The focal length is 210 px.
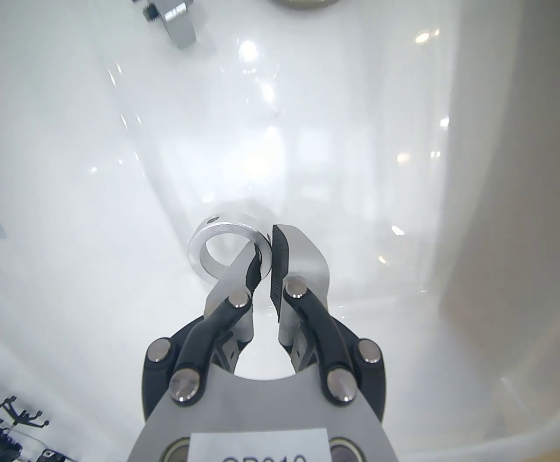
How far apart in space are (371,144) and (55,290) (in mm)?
280

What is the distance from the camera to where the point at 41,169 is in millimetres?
136

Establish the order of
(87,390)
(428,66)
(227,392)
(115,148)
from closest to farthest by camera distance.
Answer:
1. (227,392)
2. (428,66)
3. (115,148)
4. (87,390)

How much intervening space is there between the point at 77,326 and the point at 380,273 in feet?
0.915

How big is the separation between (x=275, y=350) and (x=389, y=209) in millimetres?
154

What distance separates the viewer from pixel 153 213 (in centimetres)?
14.3

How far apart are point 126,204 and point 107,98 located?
0.215 feet

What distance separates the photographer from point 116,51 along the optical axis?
0.340 feet

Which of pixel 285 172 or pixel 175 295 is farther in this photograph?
pixel 175 295

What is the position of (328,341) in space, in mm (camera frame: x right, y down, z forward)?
(17, 36, 68)

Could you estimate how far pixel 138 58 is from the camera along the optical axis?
105 mm

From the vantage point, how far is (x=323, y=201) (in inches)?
5.19

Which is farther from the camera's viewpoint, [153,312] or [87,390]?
[87,390]

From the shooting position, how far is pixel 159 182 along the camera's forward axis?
133 mm

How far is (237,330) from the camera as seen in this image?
0.079m

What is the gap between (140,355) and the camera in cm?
20.8

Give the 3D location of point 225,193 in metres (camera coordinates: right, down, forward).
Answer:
(-0.031, -0.022, 0.132)

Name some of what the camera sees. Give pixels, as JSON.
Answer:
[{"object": "silver metal ring", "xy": [228, 218]}]
